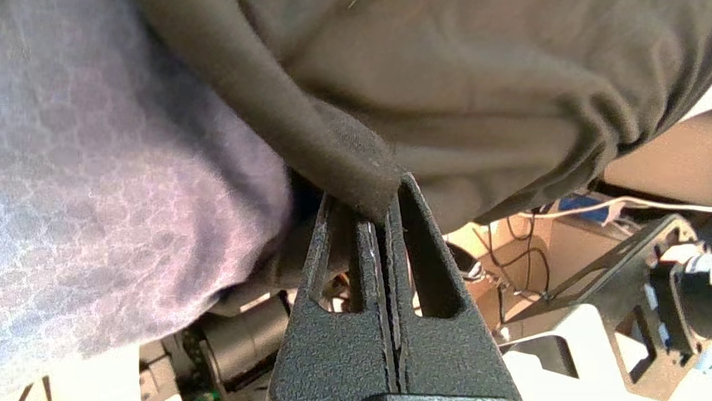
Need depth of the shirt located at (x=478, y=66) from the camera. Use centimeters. Approx. 15.8 cm
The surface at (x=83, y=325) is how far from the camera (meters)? Approx. 0.122 m
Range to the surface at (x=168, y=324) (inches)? Approx. 6.1 in
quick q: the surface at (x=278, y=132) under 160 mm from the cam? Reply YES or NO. YES
